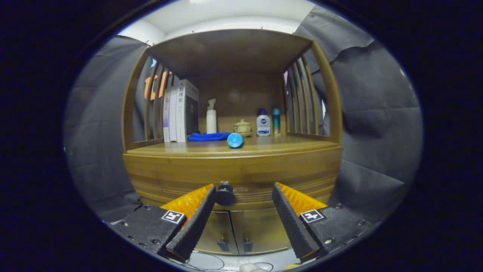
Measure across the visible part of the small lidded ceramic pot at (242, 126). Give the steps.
Physical size ≈ 8.3 cm
Edge pixels: (234, 124), (252, 132)
Apparent size = sqrt((252 - 234)^2 + (132 - 124)^2) = 20 px
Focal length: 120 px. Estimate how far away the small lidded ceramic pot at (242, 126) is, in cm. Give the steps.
Distance from the camera = focal length * physical size / apparent size = 120 * 8.3 / 20 = 49.8 cm
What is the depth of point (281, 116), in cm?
56.7
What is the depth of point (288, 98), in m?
0.517
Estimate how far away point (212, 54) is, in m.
0.336
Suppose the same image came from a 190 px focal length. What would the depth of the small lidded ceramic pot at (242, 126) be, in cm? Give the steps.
Distance from the camera = focal length * physical size / apparent size = 190 * 8.3 / 20 = 78.9 cm
